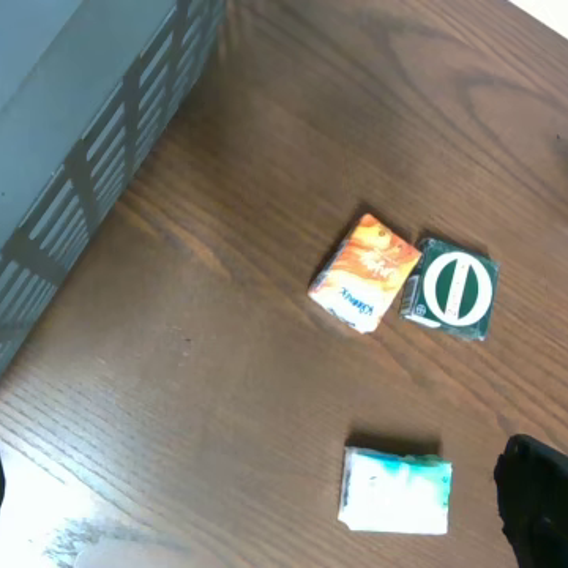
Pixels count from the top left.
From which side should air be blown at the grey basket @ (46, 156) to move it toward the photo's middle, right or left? left
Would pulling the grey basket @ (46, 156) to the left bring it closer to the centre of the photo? no
